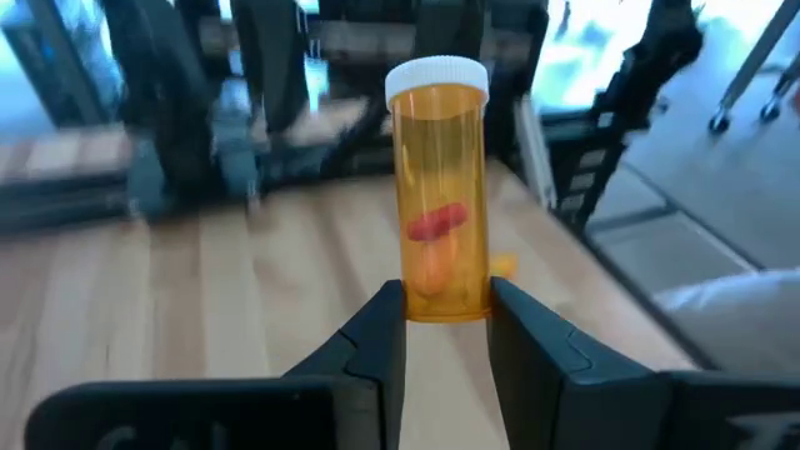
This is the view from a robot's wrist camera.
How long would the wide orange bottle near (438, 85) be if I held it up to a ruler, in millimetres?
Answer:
64 mm
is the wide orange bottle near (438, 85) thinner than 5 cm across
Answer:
Yes
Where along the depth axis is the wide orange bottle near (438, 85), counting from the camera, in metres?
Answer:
0.097 m
